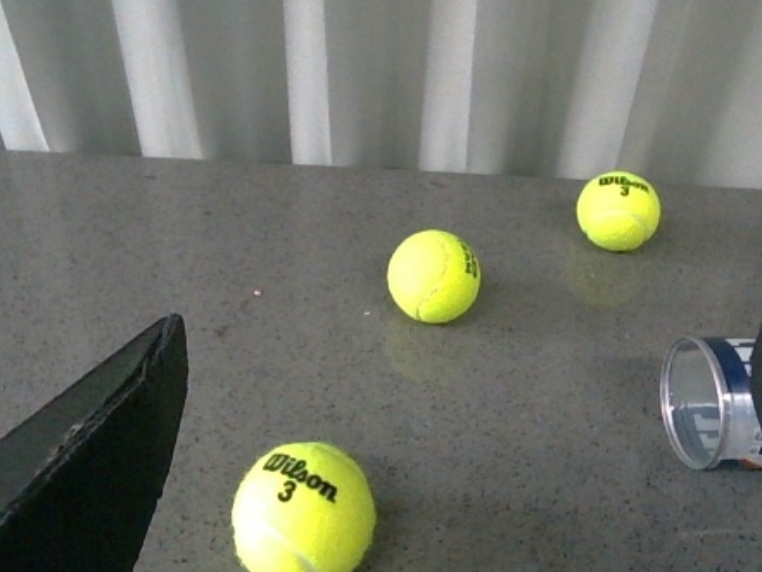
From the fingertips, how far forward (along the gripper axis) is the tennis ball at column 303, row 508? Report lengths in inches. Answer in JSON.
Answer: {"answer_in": 4.7}
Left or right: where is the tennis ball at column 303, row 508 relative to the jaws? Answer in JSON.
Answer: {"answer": "left"}
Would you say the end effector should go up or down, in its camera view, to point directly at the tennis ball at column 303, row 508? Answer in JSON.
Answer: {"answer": "down"}
